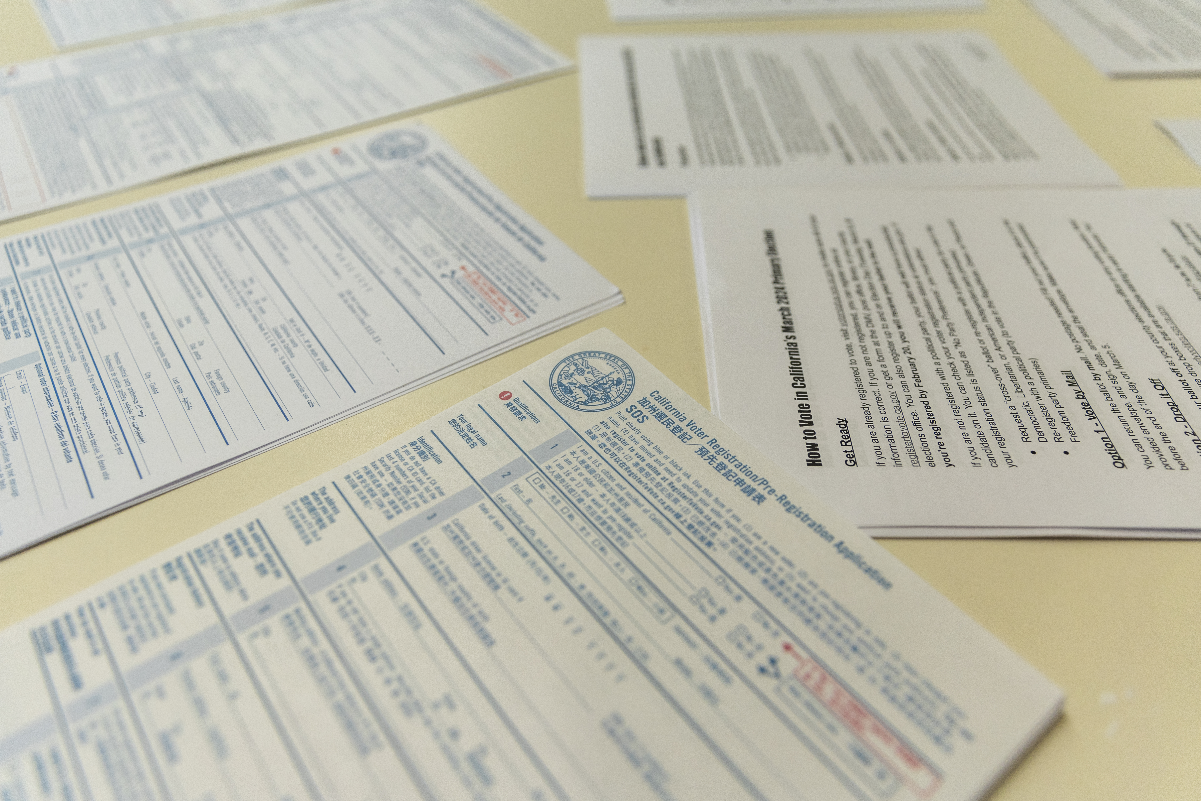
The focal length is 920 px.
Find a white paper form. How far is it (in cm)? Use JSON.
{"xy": [818, 115], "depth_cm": 48.3}
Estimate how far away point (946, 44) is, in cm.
55.5
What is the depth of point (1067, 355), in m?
0.35
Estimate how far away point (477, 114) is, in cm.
48.7
